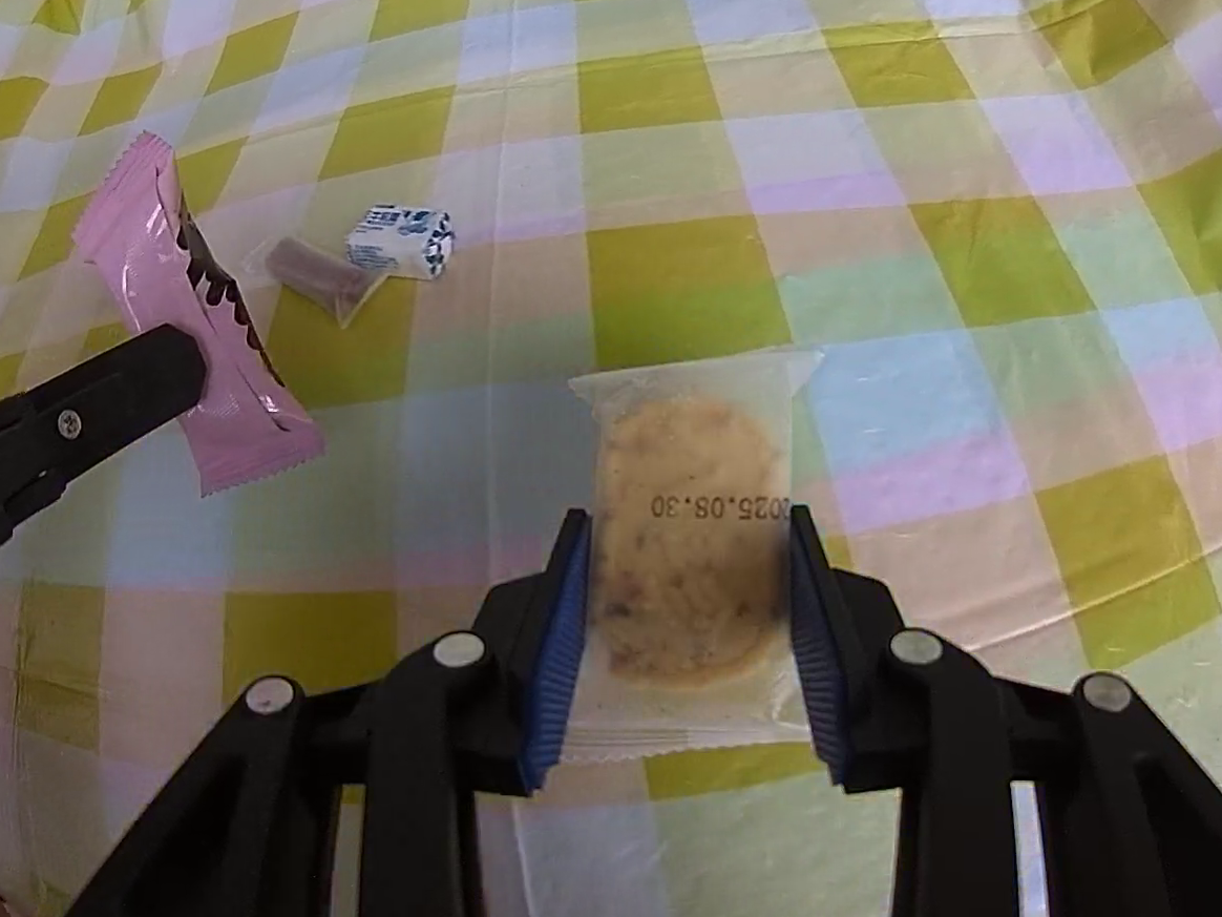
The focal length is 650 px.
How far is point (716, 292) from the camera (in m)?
0.195
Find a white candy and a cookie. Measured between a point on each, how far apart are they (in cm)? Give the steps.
White candy: at (398, 238), depth ≈ 18.7 cm
Cookie: at (690, 547), depth ≈ 10.9 cm
Difference across the image ≈ 11.7 cm
Depth difference = 18.7 - 10.9 = 7.8 cm
Total distance = √(difference across the image² + depth difference²) = √(11.7² + 7.8²) = 14.1 cm
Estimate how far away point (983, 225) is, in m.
0.212
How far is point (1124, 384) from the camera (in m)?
0.177
